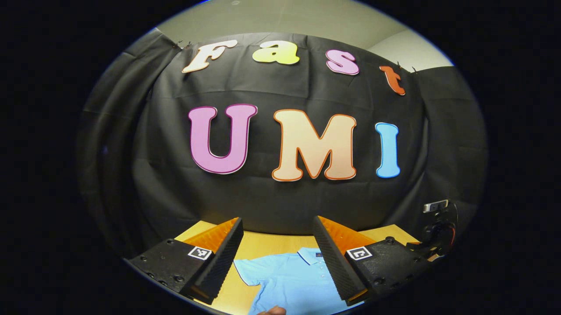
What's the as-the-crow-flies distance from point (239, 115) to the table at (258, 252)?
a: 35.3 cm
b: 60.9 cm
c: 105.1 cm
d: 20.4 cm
b: 60.9 cm
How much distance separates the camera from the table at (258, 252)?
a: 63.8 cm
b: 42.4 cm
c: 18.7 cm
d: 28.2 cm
b: 42.4 cm
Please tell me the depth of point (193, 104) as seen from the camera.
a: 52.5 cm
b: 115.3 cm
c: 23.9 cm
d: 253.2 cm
a: 52.5 cm
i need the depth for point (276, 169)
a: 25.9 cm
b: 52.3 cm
b: 52.3 cm
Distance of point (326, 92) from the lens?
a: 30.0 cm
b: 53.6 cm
b: 53.6 cm
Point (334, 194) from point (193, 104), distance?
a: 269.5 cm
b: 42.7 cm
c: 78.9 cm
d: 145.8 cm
c: 78.9 cm
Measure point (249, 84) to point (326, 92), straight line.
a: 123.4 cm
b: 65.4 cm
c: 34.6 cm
c: 34.6 cm
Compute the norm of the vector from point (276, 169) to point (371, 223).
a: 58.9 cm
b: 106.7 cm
a: 58.9 cm
